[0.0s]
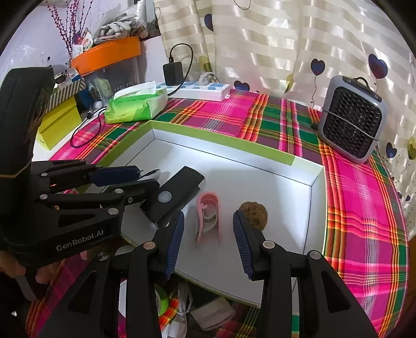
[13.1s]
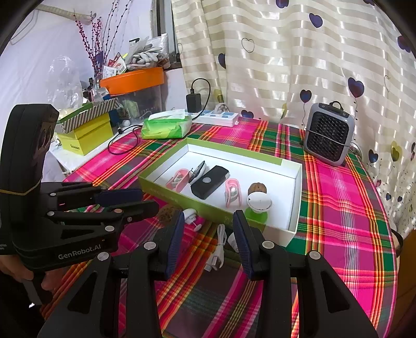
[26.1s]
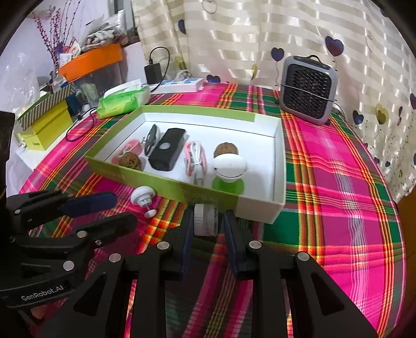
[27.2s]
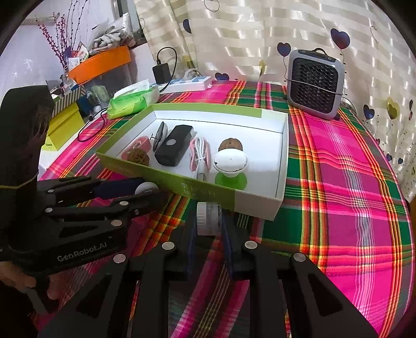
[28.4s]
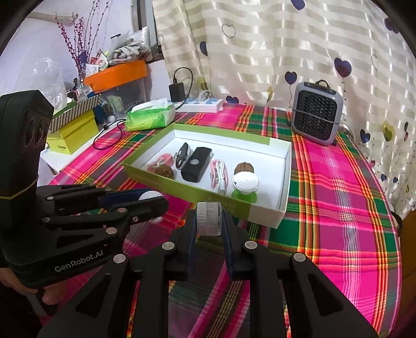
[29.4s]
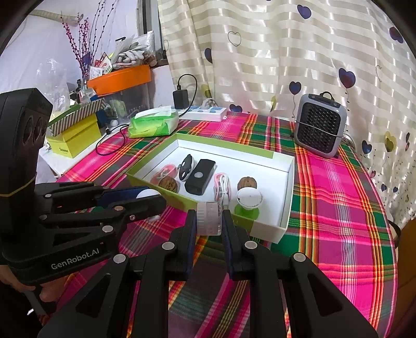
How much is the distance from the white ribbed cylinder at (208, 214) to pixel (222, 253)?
0.083 m

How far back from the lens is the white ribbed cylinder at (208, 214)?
0.114 m, roughly.

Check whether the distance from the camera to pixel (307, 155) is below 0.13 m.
no

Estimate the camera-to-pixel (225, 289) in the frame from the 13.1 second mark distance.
0.139 m from the camera.

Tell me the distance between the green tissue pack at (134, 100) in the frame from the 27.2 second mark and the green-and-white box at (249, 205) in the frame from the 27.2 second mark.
About 0.370 m.

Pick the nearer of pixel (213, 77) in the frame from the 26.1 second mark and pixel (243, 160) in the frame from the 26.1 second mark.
It looks like pixel (243, 160) in the frame from the 26.1 second mark is nearer.

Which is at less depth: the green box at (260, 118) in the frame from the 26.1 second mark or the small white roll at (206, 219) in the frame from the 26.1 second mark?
The small white roll, it seems.

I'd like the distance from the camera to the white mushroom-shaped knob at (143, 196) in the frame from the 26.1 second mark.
Looks like 0.143 m.

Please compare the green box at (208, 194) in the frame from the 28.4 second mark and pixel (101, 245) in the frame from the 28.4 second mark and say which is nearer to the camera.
Looks like pixel (101, 245) in the frame from the 28.4 second mark.

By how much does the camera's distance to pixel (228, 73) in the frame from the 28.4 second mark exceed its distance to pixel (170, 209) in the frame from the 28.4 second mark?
I'd say 0.242 m.

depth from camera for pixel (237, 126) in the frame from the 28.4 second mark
0.381 m from the camera.

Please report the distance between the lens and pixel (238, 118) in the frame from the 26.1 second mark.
That's 0.225 m.

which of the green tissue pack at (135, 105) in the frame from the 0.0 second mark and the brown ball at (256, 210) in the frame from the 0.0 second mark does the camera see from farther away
The green tissue pack.

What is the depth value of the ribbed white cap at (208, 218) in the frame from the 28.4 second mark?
Its depth is about 0.113 m.

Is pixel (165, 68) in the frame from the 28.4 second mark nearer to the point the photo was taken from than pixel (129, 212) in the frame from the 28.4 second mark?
no

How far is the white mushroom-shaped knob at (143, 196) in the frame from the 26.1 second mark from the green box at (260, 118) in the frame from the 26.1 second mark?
Roughly 0.185 m.

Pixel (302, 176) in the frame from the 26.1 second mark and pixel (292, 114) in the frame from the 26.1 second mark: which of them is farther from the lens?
Pixel (292, 114) in the frame from the 26.1 second mark sits farther back.

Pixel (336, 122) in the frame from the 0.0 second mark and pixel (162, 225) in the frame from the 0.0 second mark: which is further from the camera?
It would be pixel (336, 122) in the frame from the 0.0 second mark.

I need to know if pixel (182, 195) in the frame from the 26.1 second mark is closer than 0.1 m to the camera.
no

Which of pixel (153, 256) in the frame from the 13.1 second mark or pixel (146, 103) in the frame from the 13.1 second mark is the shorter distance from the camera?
It looks like pixel (153, 256) in the frame from the 13.1 second mark is nearer.

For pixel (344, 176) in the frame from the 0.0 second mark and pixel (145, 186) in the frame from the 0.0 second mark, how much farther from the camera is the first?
Pixel (344, 176) in the frame from the 0.0 second mark sits 0.038 m further back.

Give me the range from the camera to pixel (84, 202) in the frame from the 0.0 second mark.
0.083 m from the camera.

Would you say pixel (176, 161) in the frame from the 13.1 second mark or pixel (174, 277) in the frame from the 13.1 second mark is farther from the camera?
Pixel (176, 161) in the frame from the 13.1 second mark lies farther out.

